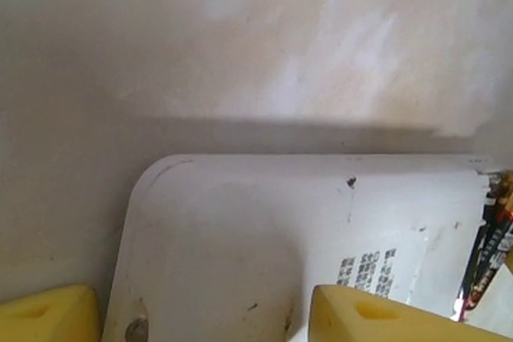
1. how far away is the remote @ column 236, row 231 from the camera in this shot
(Unit: millimeters) Just the number.
84
2. Find the left/right offset of the battery @ column 498, row 237 relative to the tips of the gripper. (Unit: millimeters)
right: 78
3. How far must I translate sideways so my jaws align with the remote @ column 236, row 231? (Unit: millimeters)
right: 5
4. How far is the battery @ column 498, row 237 beyond where the jaws currently end, along the gripper axis? (Unit: millimeters) Just the number.
45
